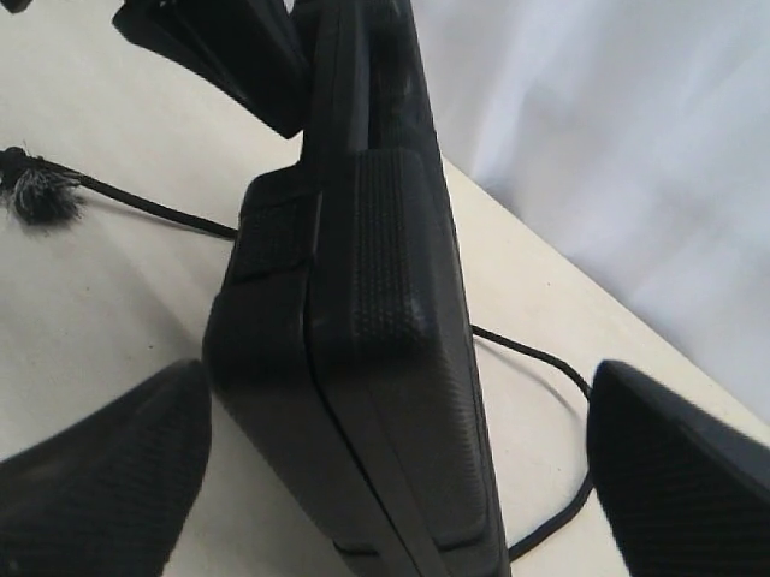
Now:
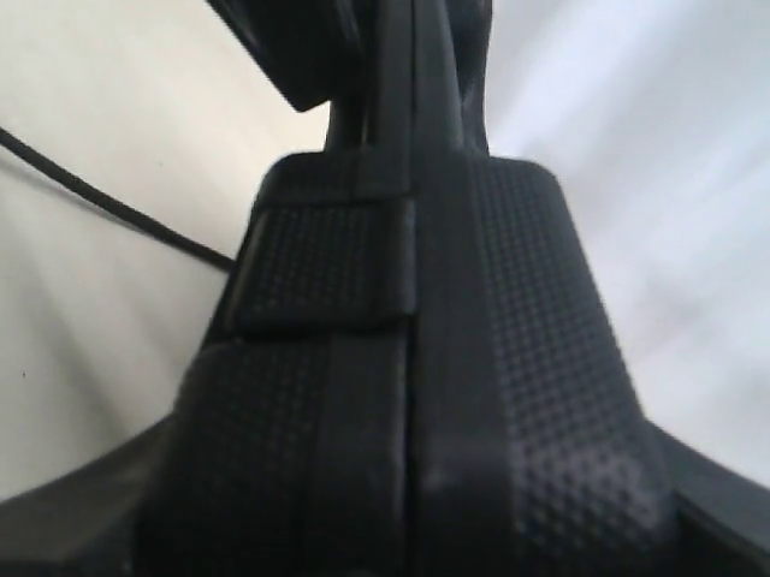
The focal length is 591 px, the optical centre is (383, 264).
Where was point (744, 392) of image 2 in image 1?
[759, 274]
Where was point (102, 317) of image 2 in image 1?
[193, 301]
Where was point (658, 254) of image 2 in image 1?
[660, 164]
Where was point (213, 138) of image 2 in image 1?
[250, 145]
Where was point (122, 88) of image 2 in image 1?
[171, 120]
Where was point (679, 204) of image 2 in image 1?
[670, 115]
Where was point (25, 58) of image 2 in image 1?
[95, 114]
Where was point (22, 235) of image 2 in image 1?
[125, 251]
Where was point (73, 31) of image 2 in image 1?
[125, 82]
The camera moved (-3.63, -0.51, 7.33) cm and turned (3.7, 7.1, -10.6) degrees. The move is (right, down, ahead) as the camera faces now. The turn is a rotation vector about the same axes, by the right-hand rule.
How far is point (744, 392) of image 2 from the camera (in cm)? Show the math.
Match in image 1: (759, 274)
Lens distortion: small
Without the rotation = (759, 274) rotated by (-3.7, -7.1, 10.6) degrees = (655, 369)
Parallax in x = 655 - 744 = -89 px
Pixels from centre = 655 - 383 = 272 px
Depth = (focal length * move right - pixels from centre * move ahead) / parallax = (591 * (-3.63) - 272 * 7.33) / (-89) = (-2145.33 - 1993.76) / (-89) = -4139.09 / (-89) = 46.5 cm
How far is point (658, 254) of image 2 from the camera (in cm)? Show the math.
Match in image 1: (660, 164)
Lens distortion: small
Without the rotation = (660, 164) rotated by (-3.7, -7.1, 10.6) degrees = (583, 250)
Parallax in x = 583 - 658 = -75 px
Pixels from centre = 583 - 383 = 200 px
Depth = (focal length * move right - pixels from centre * move ahead) / parallax = (591 * (-3.63) - 200 * 7.33) / (-75) = (-2145.33 - 1466) / (-75) = -3611.33 / (-75) = 48.2 cm
